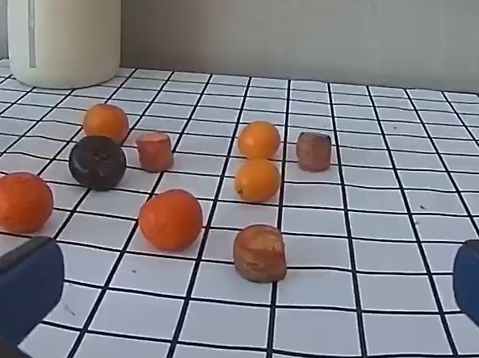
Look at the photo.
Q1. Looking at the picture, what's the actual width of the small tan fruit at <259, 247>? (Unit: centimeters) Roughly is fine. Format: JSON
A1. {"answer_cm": 3}

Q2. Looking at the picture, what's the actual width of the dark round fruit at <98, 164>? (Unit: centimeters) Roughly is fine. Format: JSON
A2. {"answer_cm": 4}

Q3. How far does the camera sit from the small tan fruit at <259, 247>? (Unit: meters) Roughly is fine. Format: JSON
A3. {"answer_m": 0.33}

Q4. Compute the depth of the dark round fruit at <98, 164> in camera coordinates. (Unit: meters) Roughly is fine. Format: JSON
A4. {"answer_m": 0.43}

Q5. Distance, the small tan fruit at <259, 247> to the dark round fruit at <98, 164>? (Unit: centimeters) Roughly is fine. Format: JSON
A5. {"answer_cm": 15}

